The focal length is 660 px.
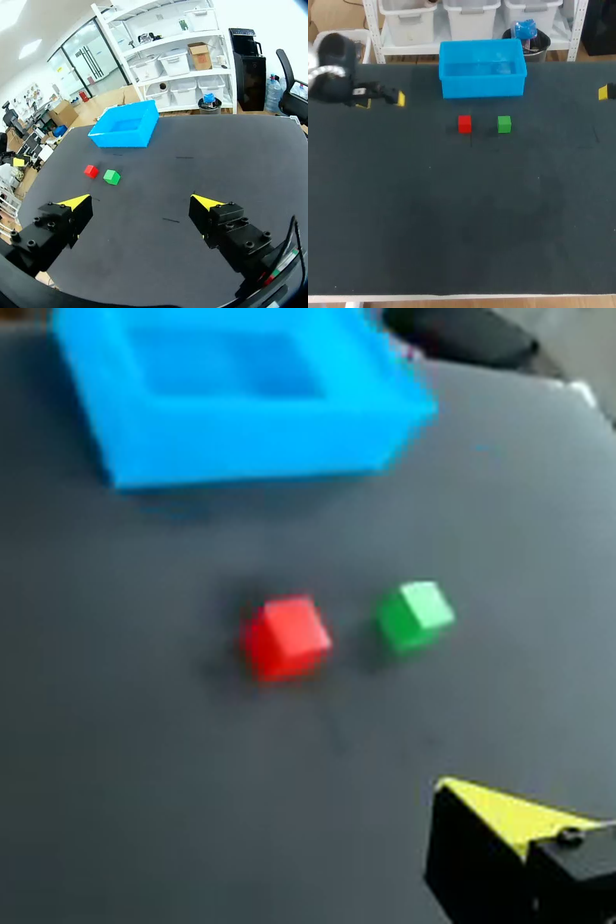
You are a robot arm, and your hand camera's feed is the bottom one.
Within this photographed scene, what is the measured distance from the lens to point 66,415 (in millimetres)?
372

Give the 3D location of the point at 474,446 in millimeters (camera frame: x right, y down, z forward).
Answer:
(162, -156, 596)

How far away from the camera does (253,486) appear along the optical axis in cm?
41.6

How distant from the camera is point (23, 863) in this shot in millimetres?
236

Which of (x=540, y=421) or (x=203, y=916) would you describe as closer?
(x=203, y=916)

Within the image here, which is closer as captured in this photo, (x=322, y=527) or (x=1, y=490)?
(x=1, y=490)

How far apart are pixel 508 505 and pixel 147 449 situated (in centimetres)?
35.3

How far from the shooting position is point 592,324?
8.532 feet

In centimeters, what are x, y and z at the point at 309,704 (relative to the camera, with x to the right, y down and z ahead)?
(0.1, 4.7, 34.8)

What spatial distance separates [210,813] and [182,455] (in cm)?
19.7

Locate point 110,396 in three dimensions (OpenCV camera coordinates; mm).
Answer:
(-109, -123, 341)

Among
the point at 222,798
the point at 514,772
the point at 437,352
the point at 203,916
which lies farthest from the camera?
the point at 437,352

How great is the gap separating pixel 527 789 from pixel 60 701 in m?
0.288

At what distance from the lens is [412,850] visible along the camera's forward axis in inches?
13.11

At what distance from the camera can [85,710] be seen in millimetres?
285

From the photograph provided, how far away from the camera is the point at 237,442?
0.374 meters

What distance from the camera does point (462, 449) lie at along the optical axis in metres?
0.581

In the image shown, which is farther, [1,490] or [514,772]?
[514,772]

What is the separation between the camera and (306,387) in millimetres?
504

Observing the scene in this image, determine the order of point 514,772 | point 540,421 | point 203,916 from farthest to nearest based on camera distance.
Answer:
point 540,421, point 514,772, point 203,916

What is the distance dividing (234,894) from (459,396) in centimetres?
54.1

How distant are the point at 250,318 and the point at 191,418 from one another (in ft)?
0.681

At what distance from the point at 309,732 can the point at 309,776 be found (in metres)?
0.024
